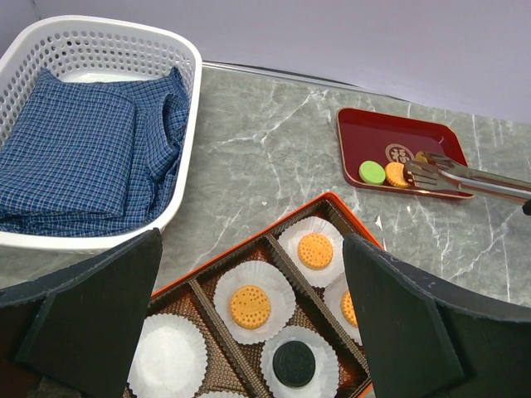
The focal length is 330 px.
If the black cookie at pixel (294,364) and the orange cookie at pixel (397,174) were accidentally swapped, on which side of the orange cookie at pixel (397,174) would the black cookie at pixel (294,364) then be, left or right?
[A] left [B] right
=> [B] right
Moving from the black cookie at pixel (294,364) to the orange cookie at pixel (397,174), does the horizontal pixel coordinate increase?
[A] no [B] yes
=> [B] yes
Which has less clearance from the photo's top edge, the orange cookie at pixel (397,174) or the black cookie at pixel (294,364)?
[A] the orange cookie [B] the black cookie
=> [A] the orange cookie
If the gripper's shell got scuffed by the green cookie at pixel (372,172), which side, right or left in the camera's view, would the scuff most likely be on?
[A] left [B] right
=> [B] right
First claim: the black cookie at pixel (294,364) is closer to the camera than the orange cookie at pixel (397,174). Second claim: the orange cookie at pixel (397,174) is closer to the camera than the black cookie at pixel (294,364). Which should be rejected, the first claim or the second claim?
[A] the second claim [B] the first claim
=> [A] the second claim
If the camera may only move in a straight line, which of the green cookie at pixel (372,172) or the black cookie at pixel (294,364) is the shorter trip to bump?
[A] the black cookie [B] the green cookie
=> [A] the black cookie
